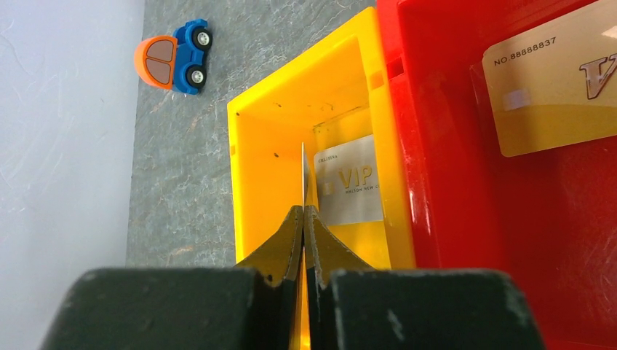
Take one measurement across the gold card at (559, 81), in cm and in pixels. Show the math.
Actual size ≈ 5.8 cm
Edges: (547, 22), (572, 144)
Size in the image = √((572 - 547)² + (144 - 22)²) = 125 px
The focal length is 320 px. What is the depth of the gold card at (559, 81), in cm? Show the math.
Distance from the camera = focal length · actual size / size in the image = 320 · 5.8 / 125 = 14.8 cm
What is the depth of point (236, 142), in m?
0.21
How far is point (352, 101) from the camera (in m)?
0.21
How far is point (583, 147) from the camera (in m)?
0.14
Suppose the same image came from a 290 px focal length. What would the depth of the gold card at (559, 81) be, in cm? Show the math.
Distance from the camera = focal length · actual size / size in the image = 290 · 5.8 / 125 = 13.5 cm
